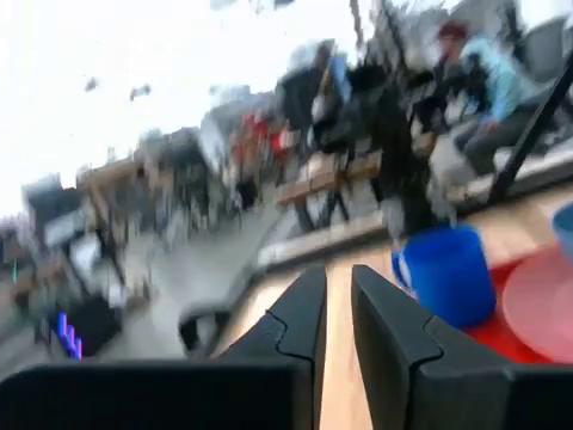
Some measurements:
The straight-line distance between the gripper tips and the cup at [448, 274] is 32.5 cm.
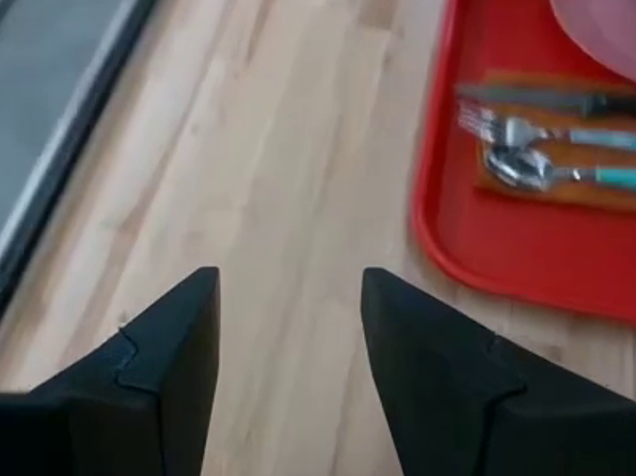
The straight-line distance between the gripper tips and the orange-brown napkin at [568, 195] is 38.8 cm.
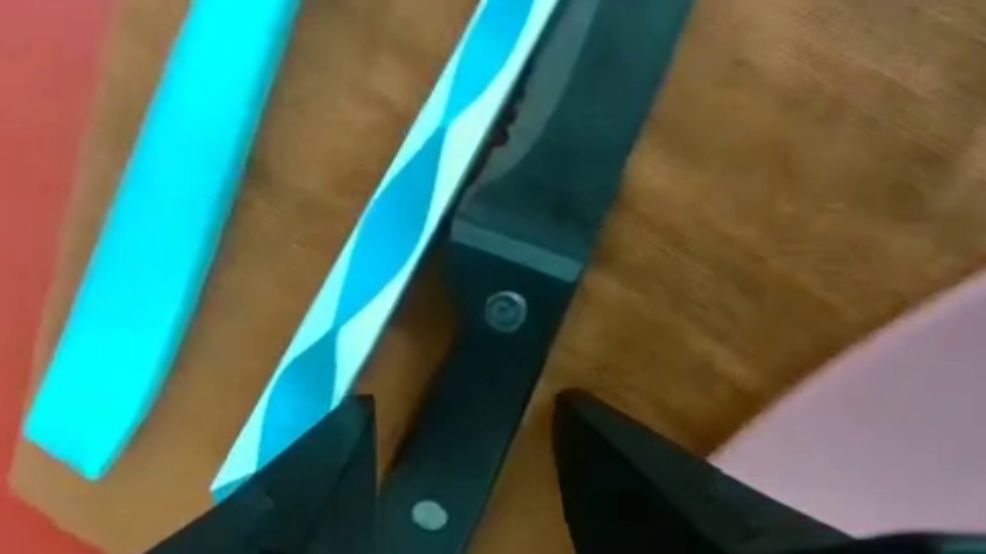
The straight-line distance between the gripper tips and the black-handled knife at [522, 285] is 2.8 cm.
